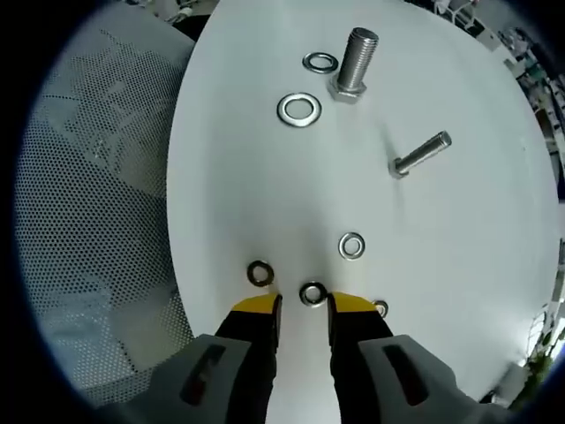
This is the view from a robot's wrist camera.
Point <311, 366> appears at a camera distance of five inches.
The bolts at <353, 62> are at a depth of four inches.
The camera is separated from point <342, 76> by four inches.
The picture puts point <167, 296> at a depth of five inches.
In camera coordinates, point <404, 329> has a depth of five inches.
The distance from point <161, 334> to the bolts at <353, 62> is twelve inches.
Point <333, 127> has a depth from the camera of five inches.
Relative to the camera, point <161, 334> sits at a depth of five inches.
